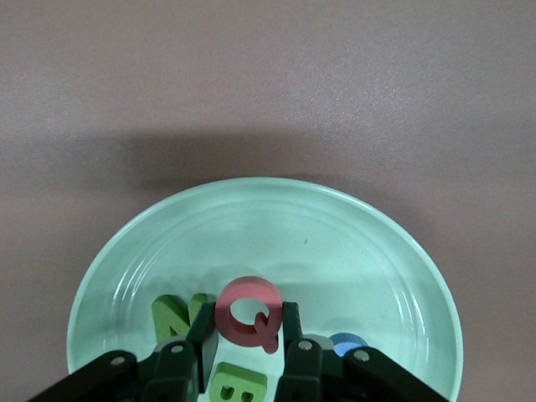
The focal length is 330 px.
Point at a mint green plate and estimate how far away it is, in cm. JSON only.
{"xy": [360, 278], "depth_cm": 17.3}
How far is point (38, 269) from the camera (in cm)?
18.1
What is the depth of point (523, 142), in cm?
16.2
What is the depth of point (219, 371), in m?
0.183
